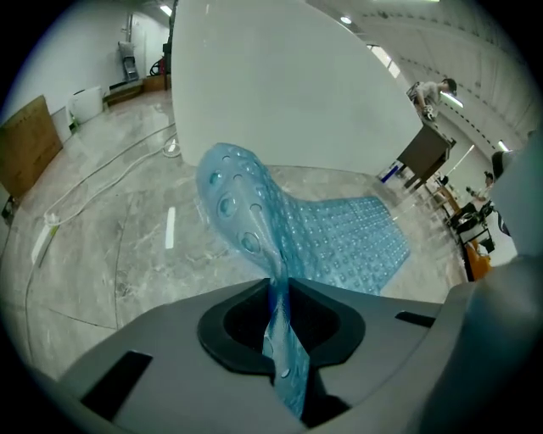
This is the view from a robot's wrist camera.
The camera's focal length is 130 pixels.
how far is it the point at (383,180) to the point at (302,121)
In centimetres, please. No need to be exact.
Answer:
95 centimetres
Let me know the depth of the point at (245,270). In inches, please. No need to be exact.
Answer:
11 inches
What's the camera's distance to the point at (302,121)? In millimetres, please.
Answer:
403 millimetres
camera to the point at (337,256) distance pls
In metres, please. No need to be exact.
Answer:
0.37 metres
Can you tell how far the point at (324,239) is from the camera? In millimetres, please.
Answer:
393 millimetres
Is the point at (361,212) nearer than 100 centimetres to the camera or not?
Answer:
yes
